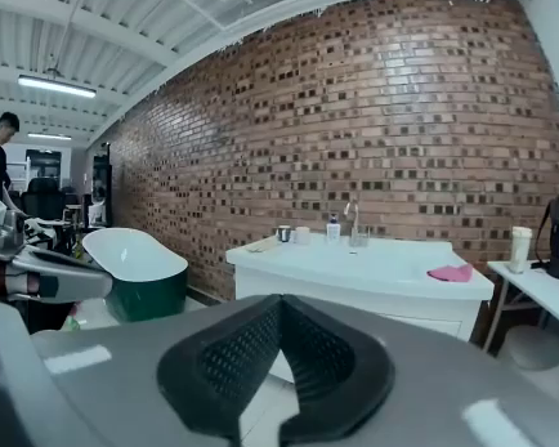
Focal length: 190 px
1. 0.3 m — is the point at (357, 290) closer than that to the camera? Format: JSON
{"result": false}
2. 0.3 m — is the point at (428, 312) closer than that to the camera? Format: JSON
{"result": false}
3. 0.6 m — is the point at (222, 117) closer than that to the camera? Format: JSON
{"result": false}
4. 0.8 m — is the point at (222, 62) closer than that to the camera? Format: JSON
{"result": false}
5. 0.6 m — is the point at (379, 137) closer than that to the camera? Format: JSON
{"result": false}
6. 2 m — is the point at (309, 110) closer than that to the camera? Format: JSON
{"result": true}
